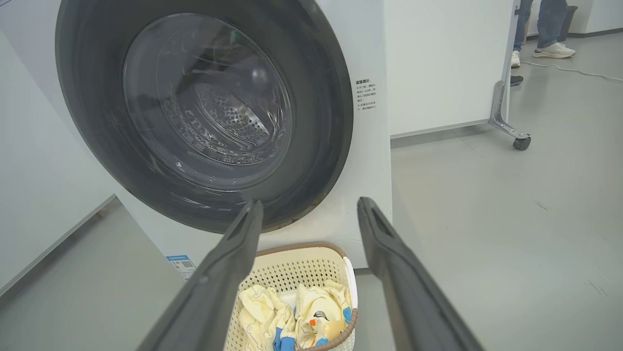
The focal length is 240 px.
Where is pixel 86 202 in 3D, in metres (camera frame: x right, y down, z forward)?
(-1.035, 0.128, 1.081)

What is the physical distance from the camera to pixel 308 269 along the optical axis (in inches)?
22.68

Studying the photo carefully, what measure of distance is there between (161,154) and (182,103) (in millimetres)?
109

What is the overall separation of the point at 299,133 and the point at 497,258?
22.64 inches

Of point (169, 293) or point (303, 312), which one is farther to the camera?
point (169, 293)

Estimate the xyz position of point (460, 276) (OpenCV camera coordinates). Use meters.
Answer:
(0.350, 0.238, 0.557)

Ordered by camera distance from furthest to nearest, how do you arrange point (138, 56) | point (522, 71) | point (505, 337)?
point (522, 71), point (505, 337), point (138, 56)

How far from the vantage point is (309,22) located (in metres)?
0.288

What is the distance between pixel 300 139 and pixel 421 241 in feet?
1.585

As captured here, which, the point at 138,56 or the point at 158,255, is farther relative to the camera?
the point at 158,255

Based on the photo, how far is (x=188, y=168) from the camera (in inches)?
18.98

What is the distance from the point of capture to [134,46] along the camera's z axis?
35.7cm

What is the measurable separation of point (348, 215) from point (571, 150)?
3.146ft

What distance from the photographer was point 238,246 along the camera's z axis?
8.6 centimetres

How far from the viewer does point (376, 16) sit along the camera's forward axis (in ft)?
1.038

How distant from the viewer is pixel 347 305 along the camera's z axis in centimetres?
45.4

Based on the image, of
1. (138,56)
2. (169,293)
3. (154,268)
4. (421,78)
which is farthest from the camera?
(421,78)

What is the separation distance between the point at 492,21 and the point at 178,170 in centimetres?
114.9

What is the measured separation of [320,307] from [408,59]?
915 mm

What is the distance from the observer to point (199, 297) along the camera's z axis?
66 mm

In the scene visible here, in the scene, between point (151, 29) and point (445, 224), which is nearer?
point (151, 29)

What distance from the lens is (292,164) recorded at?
424 mm

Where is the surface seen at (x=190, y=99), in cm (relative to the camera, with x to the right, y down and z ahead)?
(-21.7, -13.5, 43.3)
